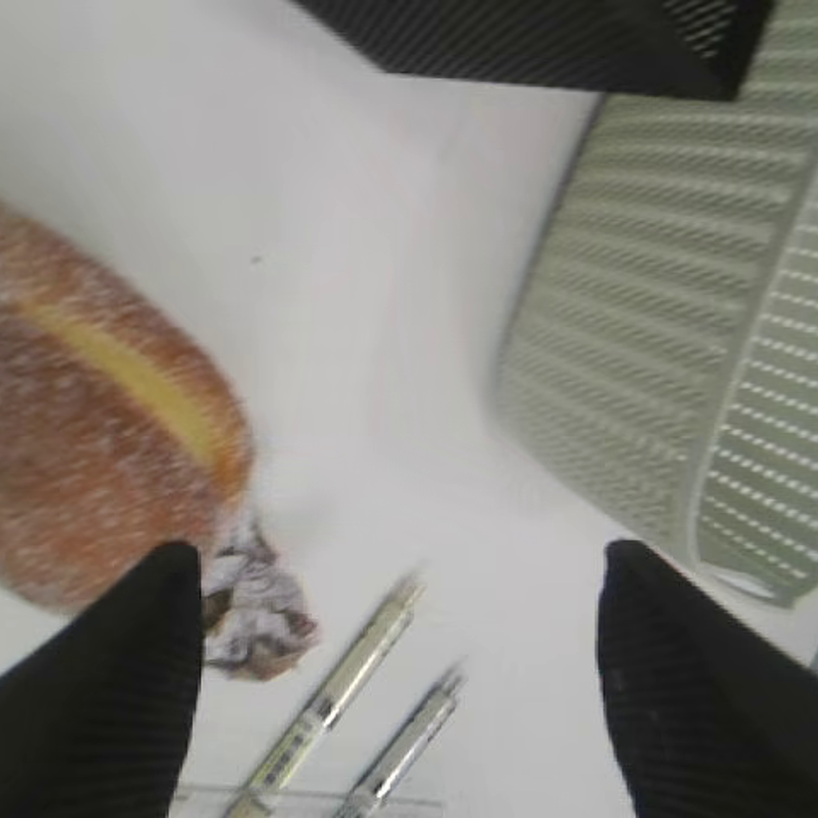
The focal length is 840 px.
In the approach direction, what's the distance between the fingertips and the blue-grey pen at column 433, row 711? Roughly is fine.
7 in

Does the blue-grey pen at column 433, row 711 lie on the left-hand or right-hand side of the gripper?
right

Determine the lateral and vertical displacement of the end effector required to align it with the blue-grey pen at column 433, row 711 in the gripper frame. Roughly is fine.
right 1 in / down 7 in

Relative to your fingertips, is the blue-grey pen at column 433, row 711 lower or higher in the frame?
lower

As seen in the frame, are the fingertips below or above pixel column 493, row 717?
above

